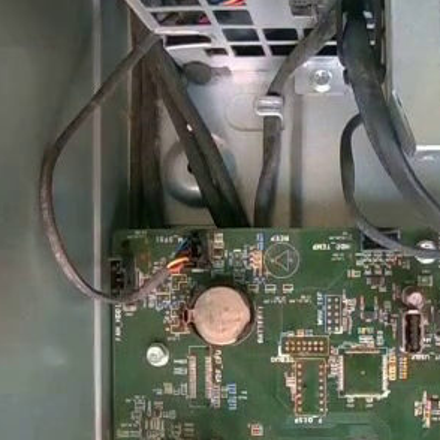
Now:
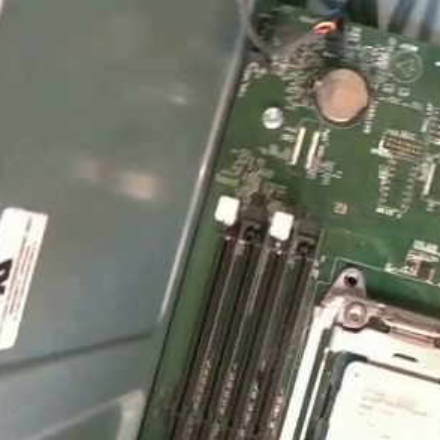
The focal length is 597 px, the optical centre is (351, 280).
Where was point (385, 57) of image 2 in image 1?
[257, 256]
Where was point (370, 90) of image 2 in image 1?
[251, 297]
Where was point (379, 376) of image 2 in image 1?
out of view
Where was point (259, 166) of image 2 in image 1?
[159, 410]
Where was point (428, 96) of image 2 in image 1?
[315, 285]
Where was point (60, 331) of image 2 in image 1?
out of view
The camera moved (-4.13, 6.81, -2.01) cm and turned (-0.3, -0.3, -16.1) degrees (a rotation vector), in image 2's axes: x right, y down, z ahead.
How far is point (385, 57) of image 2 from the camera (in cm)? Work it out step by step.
In image 1: (257, 256)
Lens distortion: small
Corrected for the turn = (257, 256) rotated by (0.3, 0.3, 16.1) degrees = (271, 228)
Parallax in y = 228 - 57 = 171 px
Pixels from centre = 228 - 280 = -52 px
Depth = (focal length * move down - pixels from centre * move ahead) / parallax = (597 * 6.81 - (-52) * (-2.01)) / 171 = (4065.57 - 104.52) / 171 = 3961.05 / 171 = 23.2 cm
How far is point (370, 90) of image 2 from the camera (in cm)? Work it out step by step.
In image 1: (251, 297)
Lens distortion: small
Corrected for the turn = (251, 297) rotated by (0.3, 0.3, 16.1) degrees = (254, 266)
Parallax in y = 266 - 90 = 176 px
Pixels from centre = 266 - 280 = -14 px
Depth = (focal length * move down - pixels from centre * move ahead) / parallax = (597 * 6.81 - (-14) * (-2.01)) / 176 = (4065.57 - 28.14) / 176 = 4037.43 / 176 = 22.9 cm
